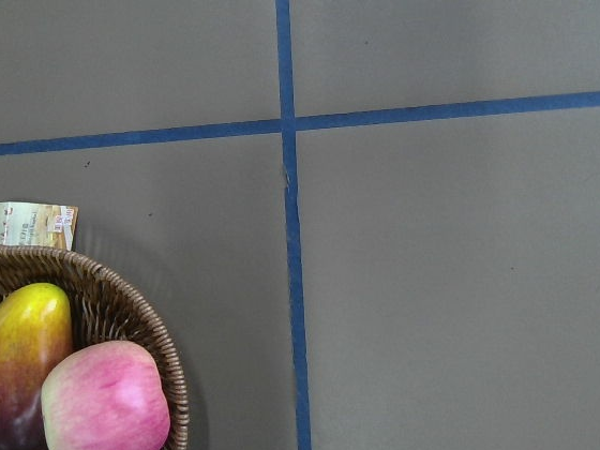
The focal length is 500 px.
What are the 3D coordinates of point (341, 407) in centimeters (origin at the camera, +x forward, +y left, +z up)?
(35.8, -3.0, -13.1)

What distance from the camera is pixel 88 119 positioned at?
1.248 ft

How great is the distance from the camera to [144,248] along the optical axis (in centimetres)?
37.4

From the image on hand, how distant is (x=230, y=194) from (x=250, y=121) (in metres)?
0.06

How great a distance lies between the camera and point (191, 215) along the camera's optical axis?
14.59 inches

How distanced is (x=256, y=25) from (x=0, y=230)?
0.826 ft

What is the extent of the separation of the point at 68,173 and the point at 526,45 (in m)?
0.35

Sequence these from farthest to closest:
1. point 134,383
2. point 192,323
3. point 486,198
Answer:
point 192,323, point 486,198, point 134,383

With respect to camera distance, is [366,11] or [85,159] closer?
[366,11]

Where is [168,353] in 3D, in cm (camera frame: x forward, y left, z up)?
(32.5, 8.6, -8.4)

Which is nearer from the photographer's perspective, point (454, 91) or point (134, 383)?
point (134, 383)

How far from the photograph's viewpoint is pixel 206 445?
36.8cm

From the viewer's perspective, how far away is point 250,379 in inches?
14.36

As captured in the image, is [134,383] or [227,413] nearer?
[134,383]

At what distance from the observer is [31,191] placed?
38.5cm

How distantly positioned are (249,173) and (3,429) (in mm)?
233

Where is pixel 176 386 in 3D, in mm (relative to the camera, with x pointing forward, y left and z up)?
(328, 82, -107)

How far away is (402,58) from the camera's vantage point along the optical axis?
353mm

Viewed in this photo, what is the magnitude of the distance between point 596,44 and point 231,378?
1.133ft

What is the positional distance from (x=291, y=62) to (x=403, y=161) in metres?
0.11

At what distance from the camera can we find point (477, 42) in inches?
13.65

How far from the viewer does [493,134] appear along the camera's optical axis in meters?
0.34

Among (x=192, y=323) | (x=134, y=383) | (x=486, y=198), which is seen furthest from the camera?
(x=192, y=323)
